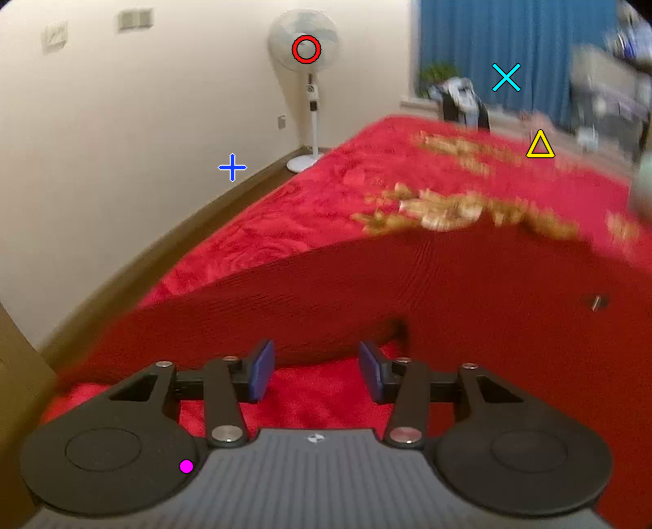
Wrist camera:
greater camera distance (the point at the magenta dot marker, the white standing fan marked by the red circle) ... The white standing fan marked by the red circle.
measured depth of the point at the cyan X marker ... 1.71 meters.
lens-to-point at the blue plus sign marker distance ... 1.57 meters.
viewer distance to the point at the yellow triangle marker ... 1.44 meters.
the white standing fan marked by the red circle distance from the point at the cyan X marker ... 1.63 meters.
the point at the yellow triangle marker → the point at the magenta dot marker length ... 2.20 meters.
